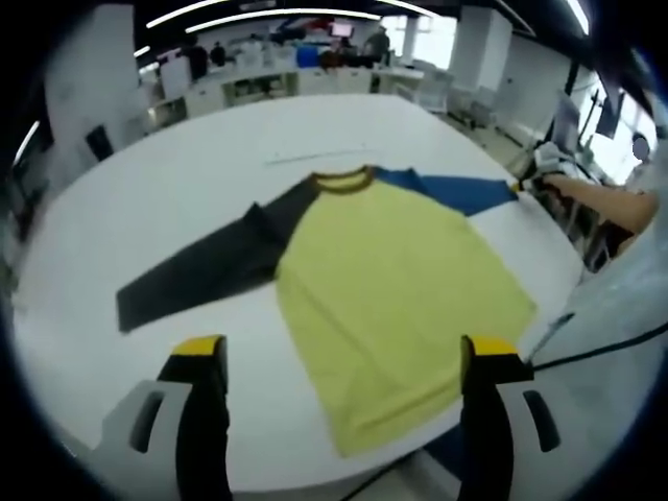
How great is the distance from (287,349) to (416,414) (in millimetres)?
172

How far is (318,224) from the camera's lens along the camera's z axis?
1.152 feet

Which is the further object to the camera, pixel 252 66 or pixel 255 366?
pixel 252 66

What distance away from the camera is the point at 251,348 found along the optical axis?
227 mm

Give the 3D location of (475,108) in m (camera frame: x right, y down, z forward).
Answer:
(1.992, -2.037, 2.413)

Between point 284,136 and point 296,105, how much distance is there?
0.319 metres

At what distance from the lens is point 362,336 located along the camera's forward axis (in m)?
0.247

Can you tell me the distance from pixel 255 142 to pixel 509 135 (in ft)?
16.488

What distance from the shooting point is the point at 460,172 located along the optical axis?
1.691ft

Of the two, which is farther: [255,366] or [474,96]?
[474,96]

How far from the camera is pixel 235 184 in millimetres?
414

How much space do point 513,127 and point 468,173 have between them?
15.198ft

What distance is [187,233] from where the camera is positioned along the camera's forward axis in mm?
325

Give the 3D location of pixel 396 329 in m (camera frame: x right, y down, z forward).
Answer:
(0.066, 0.105, 0.254)

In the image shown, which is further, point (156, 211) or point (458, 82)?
point (458, 82)

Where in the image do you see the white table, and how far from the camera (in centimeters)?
(157,188), 40.5 centimeters

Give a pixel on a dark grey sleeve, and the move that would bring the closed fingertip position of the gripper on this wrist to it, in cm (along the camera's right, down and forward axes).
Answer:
(209, 266), offset (-19.7, -1.6, 16.4)

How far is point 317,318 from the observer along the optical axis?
25.8 centimetres

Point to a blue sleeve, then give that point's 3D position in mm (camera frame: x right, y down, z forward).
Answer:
(459, 190), at (273, -124, 455)

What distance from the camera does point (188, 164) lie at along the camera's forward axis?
0.469m
